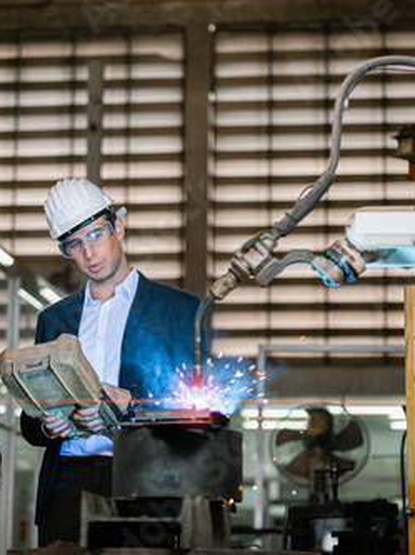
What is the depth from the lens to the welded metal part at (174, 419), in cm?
251.6
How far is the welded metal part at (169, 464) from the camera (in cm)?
251.2
